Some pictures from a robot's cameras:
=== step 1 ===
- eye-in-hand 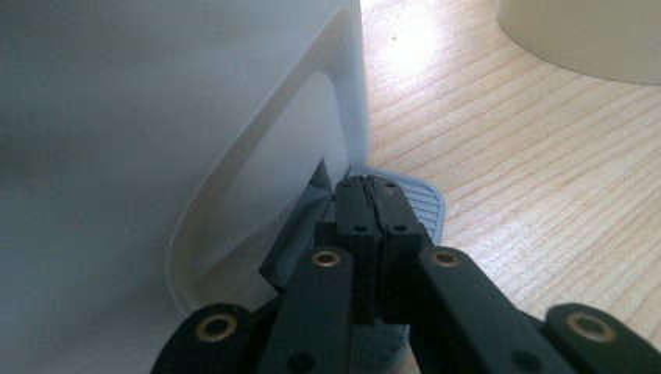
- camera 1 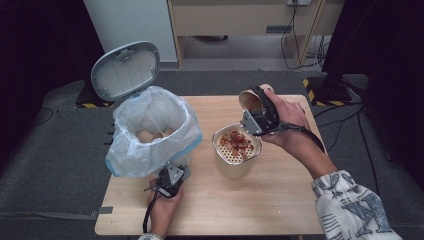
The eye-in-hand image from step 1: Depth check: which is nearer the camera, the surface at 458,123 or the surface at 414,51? Should be the surface at 458,123.
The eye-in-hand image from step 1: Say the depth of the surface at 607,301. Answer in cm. Roughly 9.9 centimeters from the viewpoint.
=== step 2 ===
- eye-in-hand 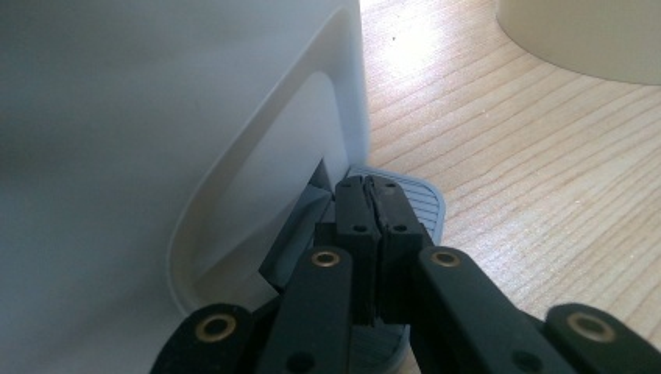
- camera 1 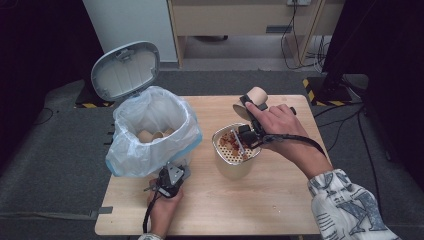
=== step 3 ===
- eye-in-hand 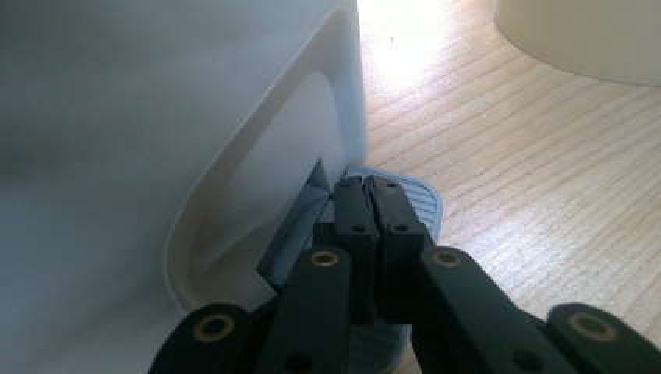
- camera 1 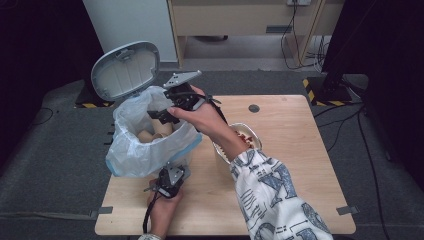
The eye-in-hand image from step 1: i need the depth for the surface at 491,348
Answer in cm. The depth is 4.8 centimeters.
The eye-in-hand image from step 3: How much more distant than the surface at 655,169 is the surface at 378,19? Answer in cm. Around 9.3 centimeters, I think.
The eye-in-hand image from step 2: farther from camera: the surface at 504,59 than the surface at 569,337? Yes
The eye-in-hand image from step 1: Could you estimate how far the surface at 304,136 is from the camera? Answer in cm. 9.4 centimeters, roughly.
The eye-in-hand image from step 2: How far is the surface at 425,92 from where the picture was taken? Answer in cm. 16.5 centimeters.
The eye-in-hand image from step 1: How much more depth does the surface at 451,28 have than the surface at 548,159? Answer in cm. Looks like 6.2 centimeters.
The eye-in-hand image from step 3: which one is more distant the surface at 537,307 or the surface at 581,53 The farther one is the surface at 581,53.
